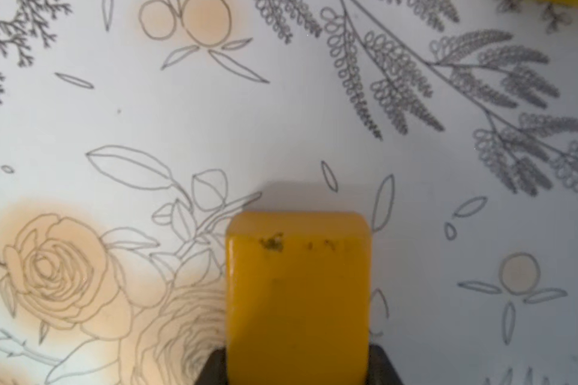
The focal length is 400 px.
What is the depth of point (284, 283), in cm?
8.2
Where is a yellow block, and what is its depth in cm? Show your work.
Position in the image: (296, 256)
Endpoints: (227, 355), (367, 355)
Span in pixels = 367 - 227 = 140 px
True span ≈ 2.9 cm
Distance from the camera = focal length * true span / span in pixels = 400 * 2.9 / 140 = 8.3 cm
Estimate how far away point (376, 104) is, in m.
0.092
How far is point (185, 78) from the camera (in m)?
0.093
